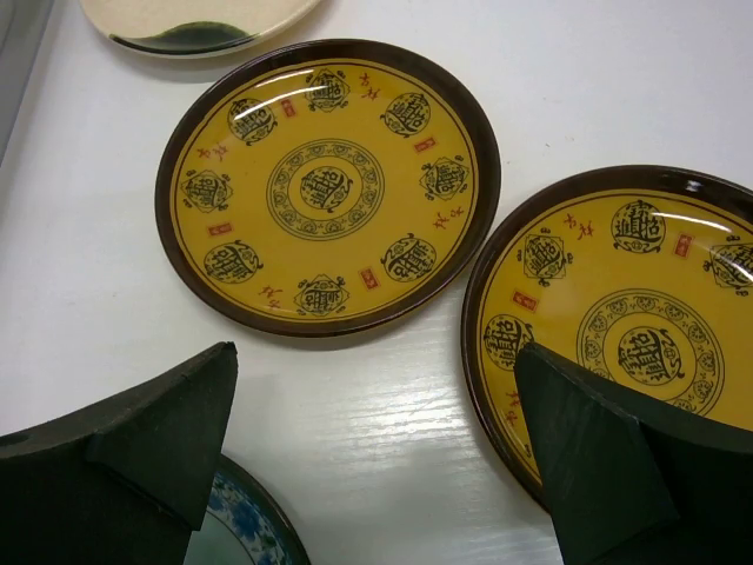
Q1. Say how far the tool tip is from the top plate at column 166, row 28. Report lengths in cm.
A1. ~23.6 centimeters.

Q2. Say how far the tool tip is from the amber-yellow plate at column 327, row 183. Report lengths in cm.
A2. ~9.8 centimeters.

